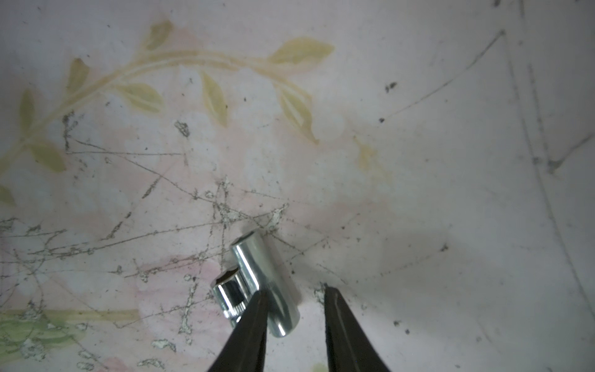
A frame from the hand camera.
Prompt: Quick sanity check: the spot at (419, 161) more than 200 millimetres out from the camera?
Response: no

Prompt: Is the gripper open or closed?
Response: Partly open, holding nothing

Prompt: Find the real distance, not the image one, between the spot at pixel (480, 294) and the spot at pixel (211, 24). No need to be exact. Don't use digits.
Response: one hundred seventy-six millimetres

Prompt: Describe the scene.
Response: Two shiny metal cylinders, one longer than the other, lie side by side on a worn, scratched pale surface. The surface has a faded painted design of a yellow-green leafy vine, with some pinkish patches. Two dark gripper fingertips reach in from the bottom edge, close to the cylinders.

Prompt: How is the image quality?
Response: The image is a little soft and dimly lit, with darker corners, but the main objects are still clear.

